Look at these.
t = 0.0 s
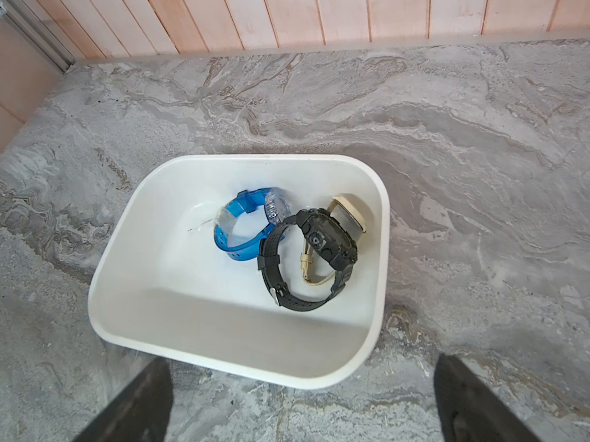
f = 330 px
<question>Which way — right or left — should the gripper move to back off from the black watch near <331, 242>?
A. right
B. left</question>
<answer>B</answer>
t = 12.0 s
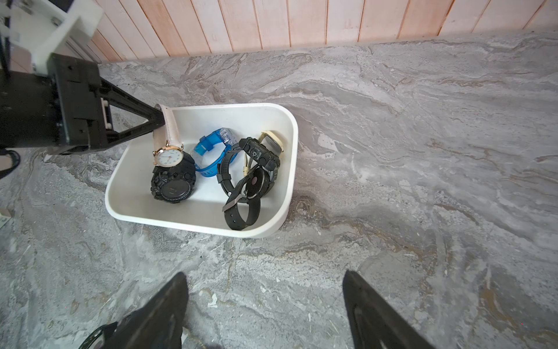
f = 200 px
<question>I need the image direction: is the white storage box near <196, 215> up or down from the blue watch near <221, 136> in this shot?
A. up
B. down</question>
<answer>B</answer>
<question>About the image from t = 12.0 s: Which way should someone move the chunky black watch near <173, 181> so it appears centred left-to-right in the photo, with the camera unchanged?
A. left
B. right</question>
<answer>B</answer>
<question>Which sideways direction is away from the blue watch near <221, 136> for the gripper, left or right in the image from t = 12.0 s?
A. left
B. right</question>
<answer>B</answer>
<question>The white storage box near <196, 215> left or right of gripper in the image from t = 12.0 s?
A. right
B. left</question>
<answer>B</answer>
